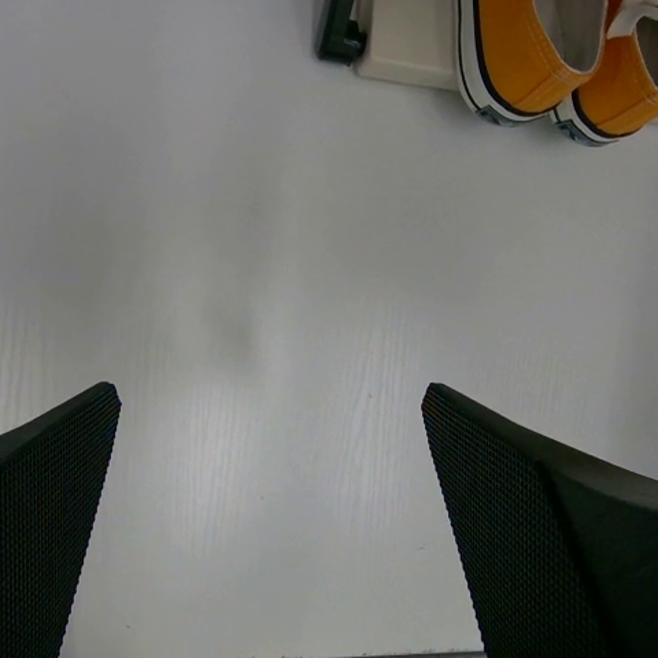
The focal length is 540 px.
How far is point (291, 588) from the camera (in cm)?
36.6
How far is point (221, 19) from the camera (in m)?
0.334
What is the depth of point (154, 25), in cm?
32.6
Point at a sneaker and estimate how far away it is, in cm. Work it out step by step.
Pixel: (525, 51)
Opposite edges: (457, 62), (598, 62)
Size in pixels = 598 - 457 = 141 px
True size ~ 7.9 cm
Depth = focal length * true size / size in pixels = 540 * 7.9 / 141 = 30.3 cm
